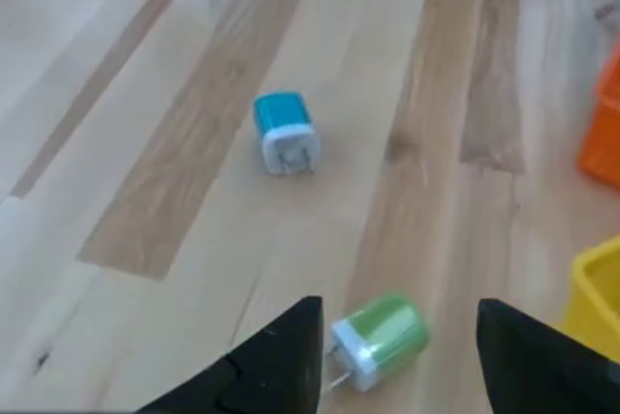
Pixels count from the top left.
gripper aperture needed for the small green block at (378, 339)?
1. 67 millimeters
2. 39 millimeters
2. 39 millimeters
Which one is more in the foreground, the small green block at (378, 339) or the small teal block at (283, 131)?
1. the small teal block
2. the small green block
2. the small green block
